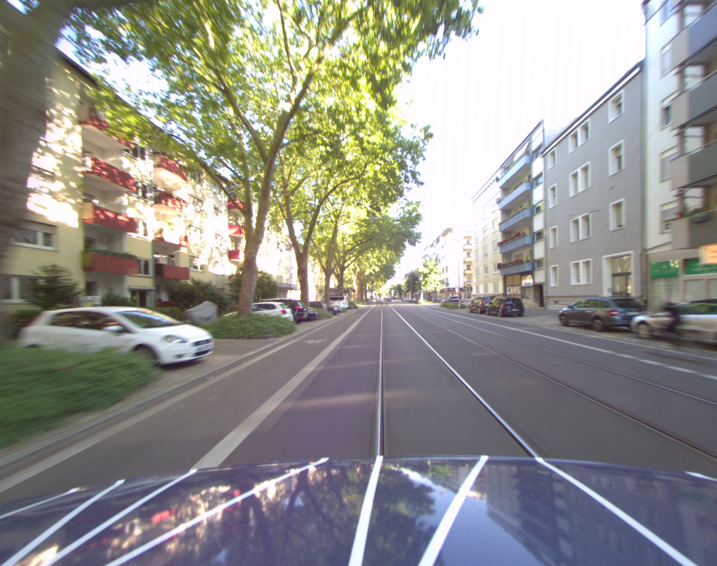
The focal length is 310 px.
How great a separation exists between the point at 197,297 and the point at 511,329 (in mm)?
21589

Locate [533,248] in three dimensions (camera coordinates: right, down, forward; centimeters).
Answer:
(1749, -340, 2982)

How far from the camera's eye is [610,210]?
19.2 m

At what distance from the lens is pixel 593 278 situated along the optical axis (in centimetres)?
2070

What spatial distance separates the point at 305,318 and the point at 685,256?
68.2ft

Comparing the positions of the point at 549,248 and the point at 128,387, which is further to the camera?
the point at 549,248

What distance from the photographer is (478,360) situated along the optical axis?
744 centimetres

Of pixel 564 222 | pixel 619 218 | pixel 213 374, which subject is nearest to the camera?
pixel 213 374

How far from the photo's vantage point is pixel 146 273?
24.1 metres

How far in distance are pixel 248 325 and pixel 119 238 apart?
14.2m

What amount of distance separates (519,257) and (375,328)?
26.6 m

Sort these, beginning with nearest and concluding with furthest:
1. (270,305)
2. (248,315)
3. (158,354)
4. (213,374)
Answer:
(158,354) < (213,374) < (248,315) < (270,305)

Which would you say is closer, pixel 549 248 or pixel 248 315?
pixel 248 315

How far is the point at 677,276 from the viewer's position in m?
14.8

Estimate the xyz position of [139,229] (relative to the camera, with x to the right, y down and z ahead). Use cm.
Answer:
(-1595, -385, 2437)

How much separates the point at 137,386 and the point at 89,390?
89 centimetres

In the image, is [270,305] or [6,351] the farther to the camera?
[270,305]

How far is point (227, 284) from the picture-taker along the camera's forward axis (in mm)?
35235

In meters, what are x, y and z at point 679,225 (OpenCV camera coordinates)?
(14.64, -2.59, 13.22)

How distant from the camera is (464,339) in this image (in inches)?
437

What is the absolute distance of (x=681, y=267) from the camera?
14.5 metres

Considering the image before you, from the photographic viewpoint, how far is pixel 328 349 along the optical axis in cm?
1037

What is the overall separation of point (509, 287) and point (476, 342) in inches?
1154
